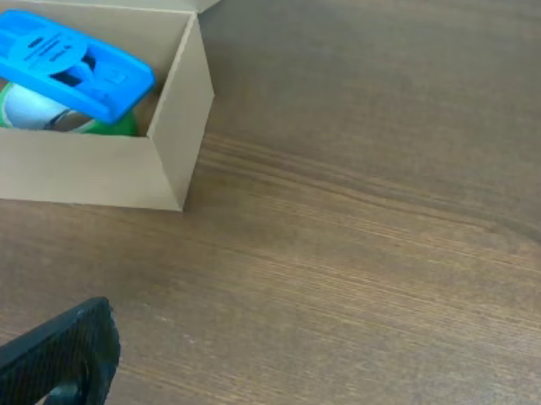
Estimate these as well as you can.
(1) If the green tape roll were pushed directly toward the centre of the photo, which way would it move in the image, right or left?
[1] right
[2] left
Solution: 1
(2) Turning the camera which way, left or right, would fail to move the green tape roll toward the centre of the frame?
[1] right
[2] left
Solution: 1
